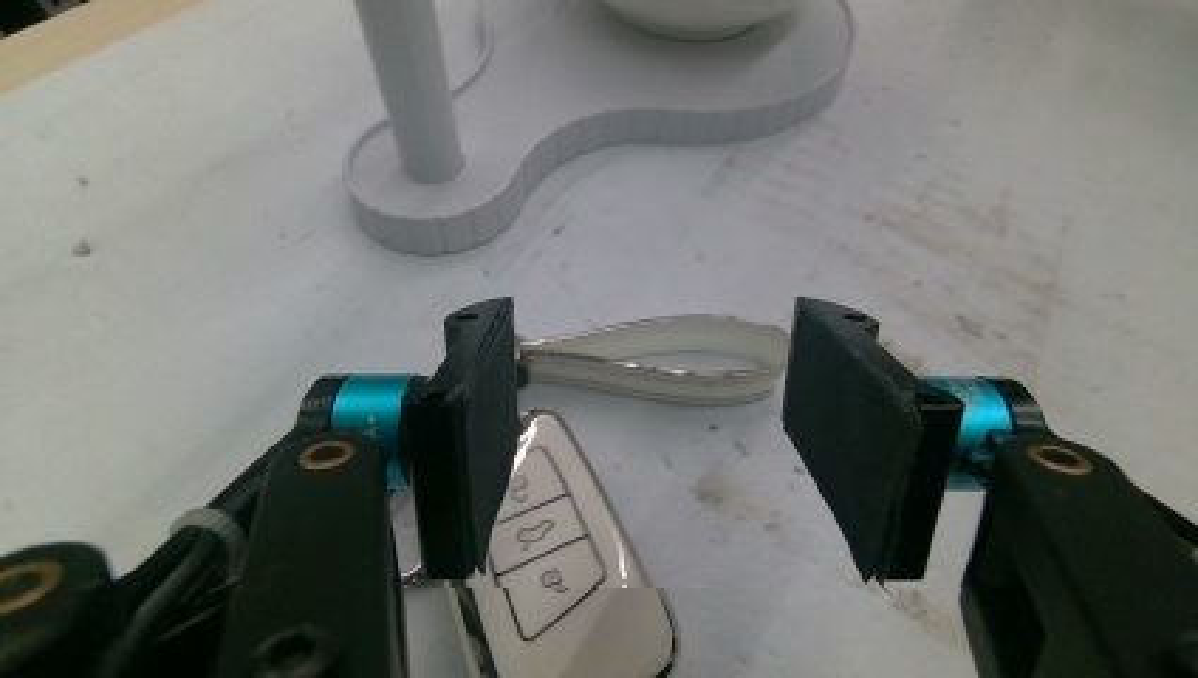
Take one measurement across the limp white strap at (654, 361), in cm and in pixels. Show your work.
Actual size ≈ 2.2 cm
Opposite edges: (654, 320), (654, 399)
Size in pixels = 399 - 320 = 79 px
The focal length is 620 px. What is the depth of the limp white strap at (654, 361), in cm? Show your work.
Depth = focal length × actual size / size in pixels = 620 × 2.2 / 79 = 17.3 cm
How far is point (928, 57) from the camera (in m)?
0.29
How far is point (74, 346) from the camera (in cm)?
17.4
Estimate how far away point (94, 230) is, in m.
0.20
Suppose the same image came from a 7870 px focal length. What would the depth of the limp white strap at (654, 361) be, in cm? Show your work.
Depth = focal length × actual size / size in pixels = 7870 × 2.2 / 79 = 219.2 cm
